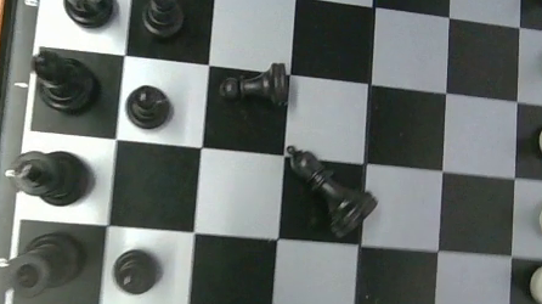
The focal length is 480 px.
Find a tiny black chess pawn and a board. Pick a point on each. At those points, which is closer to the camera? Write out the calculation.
Tiny black chess pawn: at (270, 84), depth ≈ 17.0 cm
Board: at (405, 17), depth ≈ 19.0 cm
Depths: 17.0 < 19.0
Answer: tiny black chess pawn
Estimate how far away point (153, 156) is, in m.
0.176
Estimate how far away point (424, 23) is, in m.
0.191
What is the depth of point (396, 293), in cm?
18.3
